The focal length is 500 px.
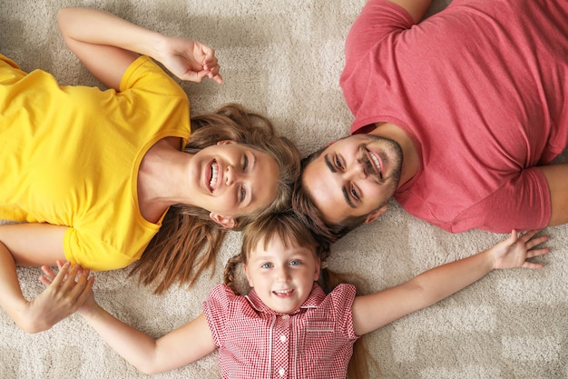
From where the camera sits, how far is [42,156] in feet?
4.14

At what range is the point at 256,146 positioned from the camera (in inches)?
53.7

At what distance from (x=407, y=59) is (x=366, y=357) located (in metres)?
0.84

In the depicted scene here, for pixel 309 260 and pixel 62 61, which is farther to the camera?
pixel 62 61

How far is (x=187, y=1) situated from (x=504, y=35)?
3.13 ft

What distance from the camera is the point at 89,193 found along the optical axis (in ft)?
4.21

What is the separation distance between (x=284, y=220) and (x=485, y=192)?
0.53 m

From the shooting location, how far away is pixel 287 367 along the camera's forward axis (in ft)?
4.17

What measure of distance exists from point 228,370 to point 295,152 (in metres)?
0.63

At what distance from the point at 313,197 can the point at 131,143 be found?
0.51 metres

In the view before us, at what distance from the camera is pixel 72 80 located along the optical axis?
1.55m

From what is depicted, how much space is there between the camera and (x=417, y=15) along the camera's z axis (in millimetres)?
1485

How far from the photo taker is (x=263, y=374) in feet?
4.17

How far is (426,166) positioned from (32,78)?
109 centimetres

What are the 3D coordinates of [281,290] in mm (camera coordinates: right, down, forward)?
(-6, 257, 1275)

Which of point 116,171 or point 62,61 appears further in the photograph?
point 62,61

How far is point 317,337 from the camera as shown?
131cm

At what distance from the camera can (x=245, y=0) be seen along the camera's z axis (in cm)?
159

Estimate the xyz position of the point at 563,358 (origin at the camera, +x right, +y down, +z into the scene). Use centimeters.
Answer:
(80, 48, 142)

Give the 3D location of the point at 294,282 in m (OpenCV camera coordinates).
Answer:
(0.03, 0.24, 1.28)
